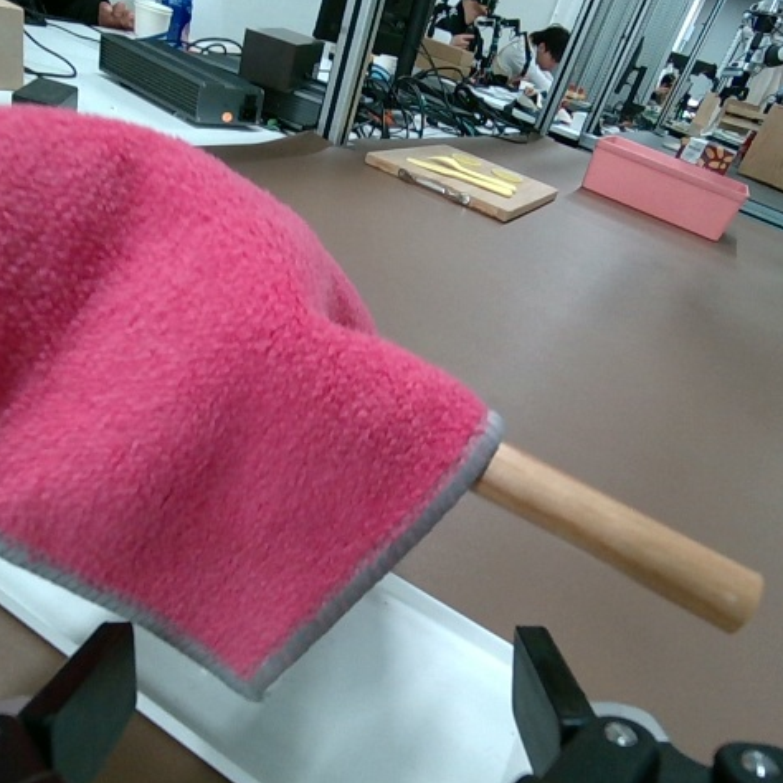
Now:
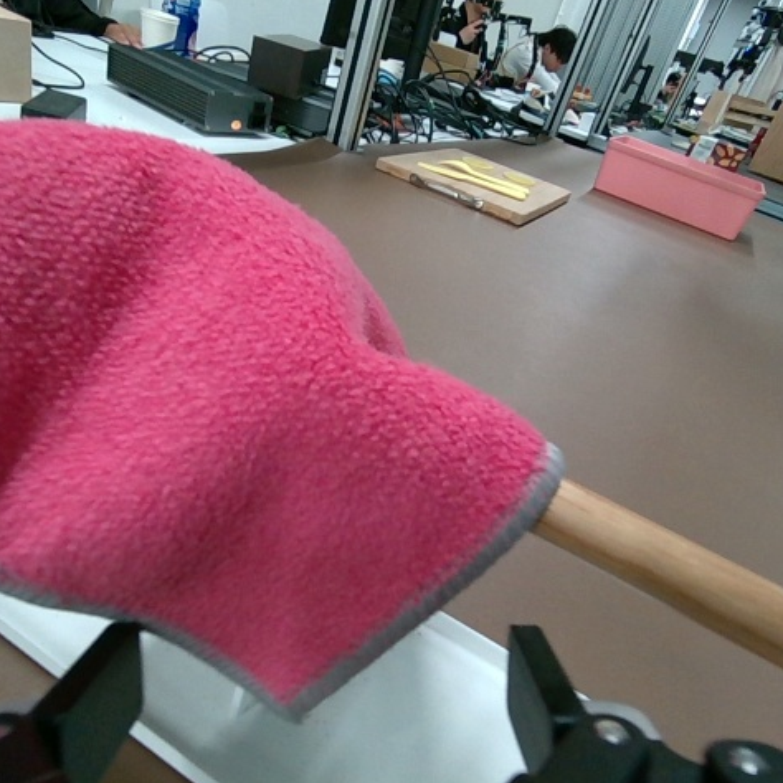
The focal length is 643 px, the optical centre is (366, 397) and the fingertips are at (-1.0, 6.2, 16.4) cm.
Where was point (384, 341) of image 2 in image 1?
[352, 321]
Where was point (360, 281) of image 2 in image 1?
[328, 264]
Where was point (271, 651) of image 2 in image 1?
[232, 624]
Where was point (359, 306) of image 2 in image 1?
[322, 285]
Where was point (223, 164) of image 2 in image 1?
[197, 152]
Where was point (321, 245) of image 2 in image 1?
[285, 227]
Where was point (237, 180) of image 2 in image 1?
[208, 167]
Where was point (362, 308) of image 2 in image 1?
[328, 288]
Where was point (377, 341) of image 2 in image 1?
[345, 321]
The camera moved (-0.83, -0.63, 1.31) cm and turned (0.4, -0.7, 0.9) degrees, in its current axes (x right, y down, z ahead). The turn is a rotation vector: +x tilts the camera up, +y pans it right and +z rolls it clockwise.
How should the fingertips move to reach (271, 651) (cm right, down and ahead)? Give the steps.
Match in image 1: (232, 624)
Lens distortion: small
Without the rotation = (232, 624) rotated by (-0.4, 0.7, -0.9) degrees = (243, 631)
Disparity in x = 243 - 271 = -28 px
Pixels from centre = 243 - 366 = -123 px
Depth = (focal length × move right - pixels from centre × move ahead) / disparity = (643 × (-0.83) - (-123) × 1.31) / (-28) = (-533.69 - (-161.13)) / (-28) = -372.56 / (-28) = 13.3 cm
Right of the camera = (x - centre x) × depth / focal length = (271 - 366) × 13.3 / 643 = -2.0 cm
Down from the camera = (y - centre y) × depth / focal length = (651 - 397) × 13.3 / 643 = 5.3 cm
Offset = (right, down, depth) - fingertips = (-2.0, 5.3, 13.3) - (-1.0, 6.2, 16.4) = (-1.0, -0.9, -3.1) cm
Would the fingertips close on that exact spot? maybe
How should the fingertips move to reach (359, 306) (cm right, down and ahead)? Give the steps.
Match in image 1: (322, 285)
Lens distortion: small
Without the rotation = (322, 285) rotated by (-0.4, 0.7, -0.9) degrees = (328, 290)
Disparity in x = 328 - 359 = -31 px
Pixels from centre = 328 - 366 = -38 px
Depth = (focal length × move right - pixels from centre × move ahead) / disparity = (643 × (-0.83) - (-38) × 1.31) / (-31) = (-533.69 - (-49.78)) / (-31) = -483.91 / (-31) = 15.6 cm
Right of the camera = (x - centre x) × depth / focal length = (359 - 366) × 15.6 / 643 = -0.2 cm
Down from the camera = (y - centre y) × depth / focal length = (306 - 397) × 15.6 / 643 = -2.2 cm
Offset = (right, down, depth) - fingertips = (-0.2, -2.2, 15.6) - (-1.0, 6.2, 16.4) = (0.8, -8.4, -0.8) cm
Would the fingertips close on that exact spot? no
